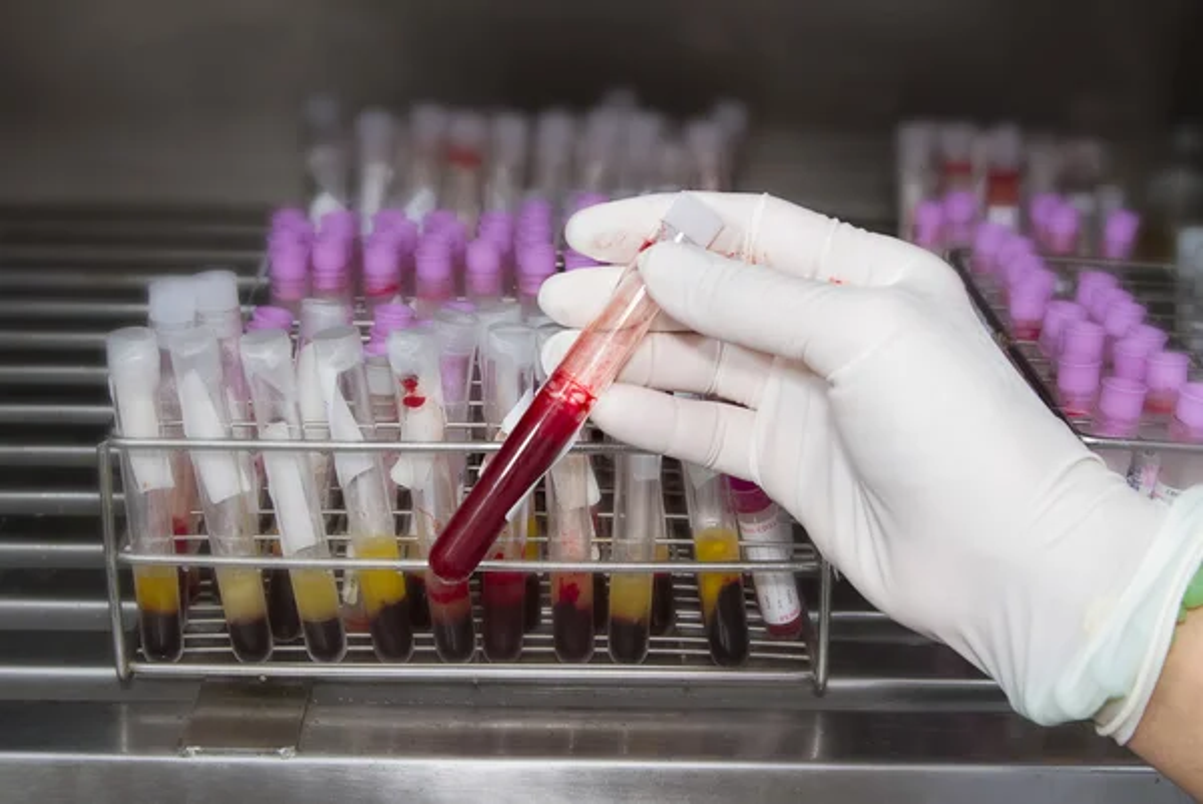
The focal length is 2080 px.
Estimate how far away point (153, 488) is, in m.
0.570
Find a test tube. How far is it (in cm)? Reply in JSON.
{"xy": [237, 395], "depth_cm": 58.8}
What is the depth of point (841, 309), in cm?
51.0
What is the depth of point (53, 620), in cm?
61.0
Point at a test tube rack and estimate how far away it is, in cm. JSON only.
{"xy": [536, 656], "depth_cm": 59.7}
